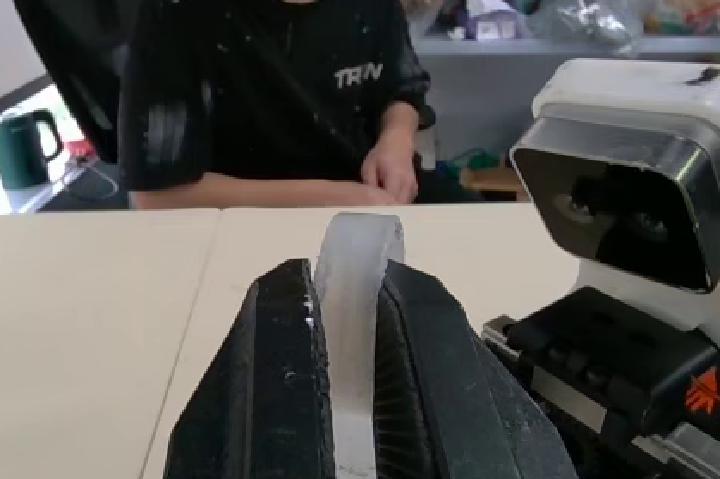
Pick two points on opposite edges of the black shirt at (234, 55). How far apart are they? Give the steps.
Physical size: about 39.9 cm
Edge pixels: (128, 60), (410, 47)
Size in pixels = sqrt((410 - 128)^2 + (60 - 47)^2) = 282 px
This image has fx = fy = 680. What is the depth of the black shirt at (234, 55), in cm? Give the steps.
Distance = focal length * physical size / size in pixels = 680 * 39.9 / 282 = 96.2 cm
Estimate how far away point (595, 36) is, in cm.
136.4
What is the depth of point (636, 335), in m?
0.156
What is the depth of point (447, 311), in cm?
8.2
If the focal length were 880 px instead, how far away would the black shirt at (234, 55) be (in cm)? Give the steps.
Distance = focal length * physical size / size in pixels = 880 * 39.9 / 282 = 124.5 cm
